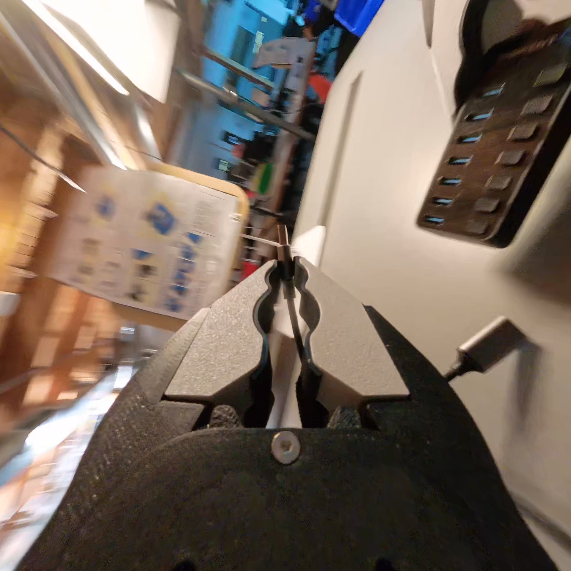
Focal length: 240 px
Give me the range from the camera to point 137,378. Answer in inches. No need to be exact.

Around 3 in

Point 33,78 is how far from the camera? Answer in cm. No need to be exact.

Around 251 cm

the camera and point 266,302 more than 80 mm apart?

Yep

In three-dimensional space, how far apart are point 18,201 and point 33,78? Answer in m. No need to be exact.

Around 1.29 m

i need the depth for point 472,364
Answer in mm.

Around 129 mm

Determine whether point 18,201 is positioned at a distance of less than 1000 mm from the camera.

Nope

